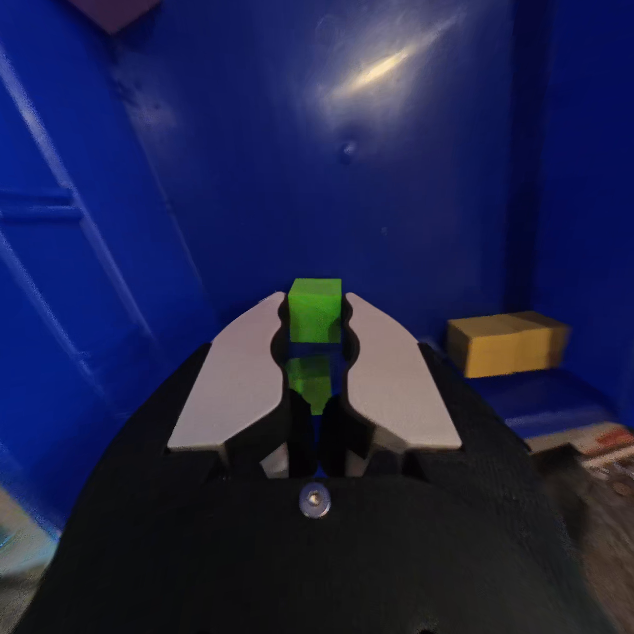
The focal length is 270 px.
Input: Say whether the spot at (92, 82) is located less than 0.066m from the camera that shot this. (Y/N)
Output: N
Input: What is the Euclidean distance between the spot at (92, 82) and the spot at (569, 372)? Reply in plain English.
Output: Measured point to point, the spot at (92, 82) and the spot at (569, 372) are 254mm apart.
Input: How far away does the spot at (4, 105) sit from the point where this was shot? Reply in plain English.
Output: The camera sees the spot at (4, 105) at a depth of 72mm.
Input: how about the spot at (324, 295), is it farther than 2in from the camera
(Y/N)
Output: Y
